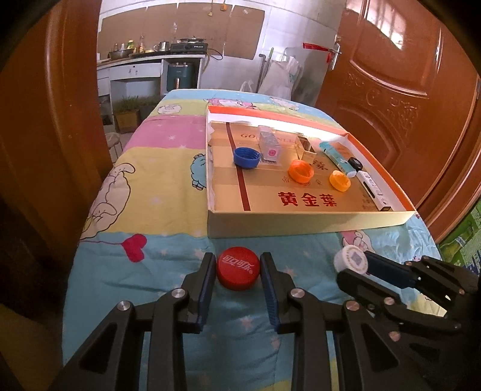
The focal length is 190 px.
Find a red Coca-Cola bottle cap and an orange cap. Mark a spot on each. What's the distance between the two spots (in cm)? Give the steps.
Red Coca-Cola bottle cap: pixel (237, 265), depth ~ 11.7 cm
Orange cap: pixel (301, 171), depth ~ 20.5 cm
Difference in the image plane ~ 10.9 cm
Depth difference = 20.5 - 11.7 = 8.8 cm
Straight-line distance = sqrt(difference in the image plane**2 + depth difference**2) = sqrt(10.9**2 + 8.8**2) = 14.0 cm
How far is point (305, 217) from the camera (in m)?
0.14
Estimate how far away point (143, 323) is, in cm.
6.3
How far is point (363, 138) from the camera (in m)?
0.64
